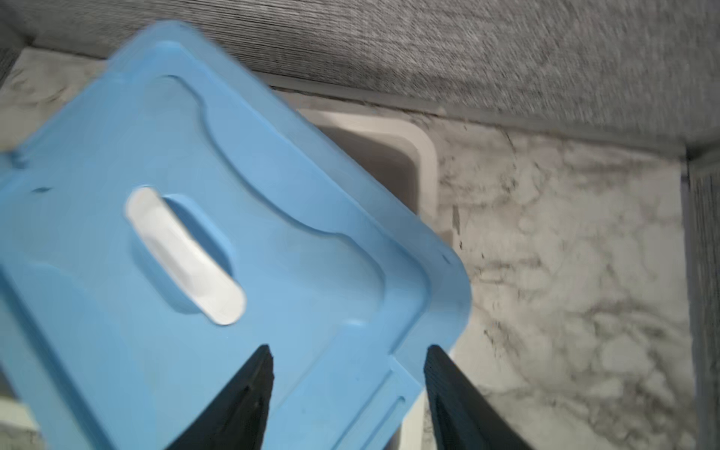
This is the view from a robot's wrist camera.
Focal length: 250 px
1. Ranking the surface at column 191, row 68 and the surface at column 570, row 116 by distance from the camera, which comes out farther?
The surface at column 570, row 116.
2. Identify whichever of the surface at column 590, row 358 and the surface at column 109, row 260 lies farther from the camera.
The surface at column 590, row 358.
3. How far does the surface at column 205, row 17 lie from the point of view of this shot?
Around 38.7 centimetres.
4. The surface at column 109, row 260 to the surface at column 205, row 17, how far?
Around 38.4 centimetres.
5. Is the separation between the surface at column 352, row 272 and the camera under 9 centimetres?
No.
